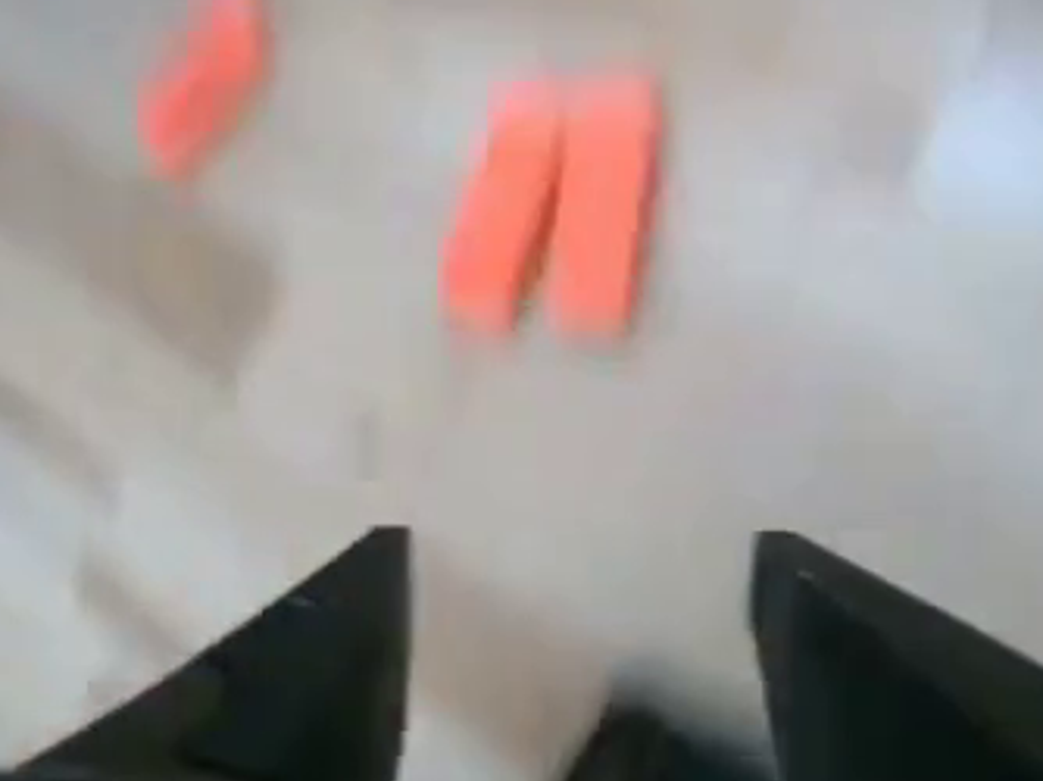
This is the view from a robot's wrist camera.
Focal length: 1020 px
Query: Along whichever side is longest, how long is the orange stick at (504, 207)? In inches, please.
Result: 2.7in
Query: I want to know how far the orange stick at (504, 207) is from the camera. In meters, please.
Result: 0.263m
